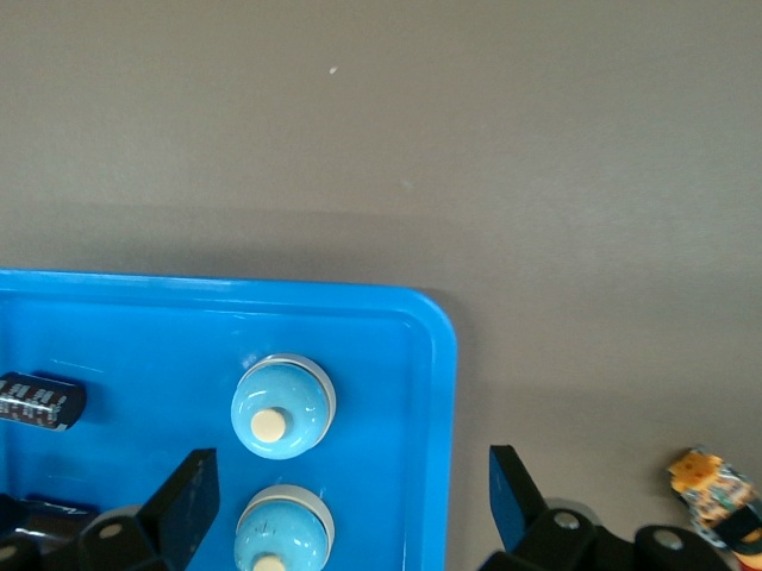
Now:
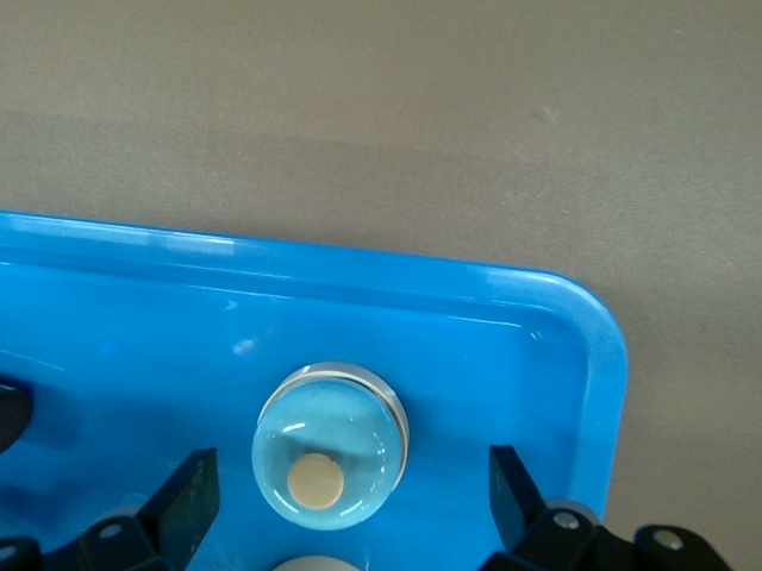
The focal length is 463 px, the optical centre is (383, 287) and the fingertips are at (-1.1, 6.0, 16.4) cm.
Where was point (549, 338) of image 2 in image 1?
[413, 329]
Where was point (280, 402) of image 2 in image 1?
[247, 380]
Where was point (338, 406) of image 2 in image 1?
[282, 379]
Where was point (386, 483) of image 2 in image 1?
[316, 426]
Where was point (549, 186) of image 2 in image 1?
[409, 231]
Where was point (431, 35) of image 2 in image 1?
[331, 137]
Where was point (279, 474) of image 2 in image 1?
[246, 422]
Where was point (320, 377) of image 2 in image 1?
[273, 363]
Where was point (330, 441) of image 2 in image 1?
[278, 401]
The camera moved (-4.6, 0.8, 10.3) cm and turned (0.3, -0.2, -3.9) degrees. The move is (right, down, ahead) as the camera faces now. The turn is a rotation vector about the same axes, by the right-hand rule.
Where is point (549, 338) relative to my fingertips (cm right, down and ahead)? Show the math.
In image 1: (413, 329)
Lens distortion: small
With the camera's turn undone = (413, 329) rotated by (-0.3, 0.2, 3.9) degrees = (412, 333)
Disparity in x = 412 - 549 = -137 px
Pixels from centre = 412 - 383 = 29 px
Depth = (focal length × move right - pixels from centre × move ahead) / disparity = (463 × (-4.6) - 29 × 10.3) / (-137) = (-2129.8 - 298.7) / (-137) = -2428.5 / (-137) = 17.7 cm
Right of the camera = (x - centre x) × depth / focal length = (549 - 383) × 17.7 / 463 = 6.3 cm
Down from the camera = (y - centre y) × depth / focal length = (338 - 287) × 17.7 / 463 = 1.9 cm
From the fingertips = (right, down, depth) - fingertips = (6.3, 1.9, 17.7) - (-1.1, 6.0, 16.4) = (7.4, -4.1, 1.3) cm
Is that point where the fingertips would close? no
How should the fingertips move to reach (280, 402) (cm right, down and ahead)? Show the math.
In image 1: (247, 380)
Lens distortion: small
With the camera's turn undone = (247, 380) rotated by (-0.3, 0.2, 3.9) degrees = (243, 373)
Disparity in x = 243 - 280 = -37 px
Pixels from centre = 243 - 383 = -140 px
Depth = (focal length × move right - pixels from centre × move ahead) / disparity = (463 × (-4.6) - (-140) × 10.3) / (-37) = (-2129.8 - (-1442)) / (-37) = -687.8 / (-37) = 18.6 cm
Right of the camera = (x - centre x) × depth / focal length = (280 - 383) × 18.6 / 463 = -4.1 cm
Down from the camera = (y - centre y) × depth / focal length = (402 - 287) × 18.6 / 463 = 4.6 cm
From the fingertips = (right, down, depth) - fingertips = (-4.1, 4.6, 18.6) - (-1.1, 6.0, 16.4) = (-3.0, -1.4, 2.2) cm
Is that point where the fingertips would close? no
